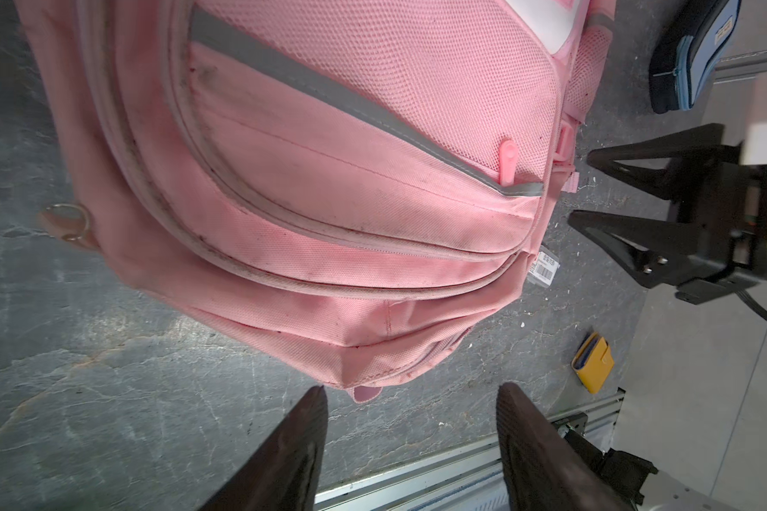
Relative to the grey reflective strip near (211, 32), is a rightward gripper move in the camera view a move toward or away from it? -> Away from.
If the arm jogs its gripper a bit to the left in the camera image, does that move it away from or toward the grey reflective strip? -> Toward.
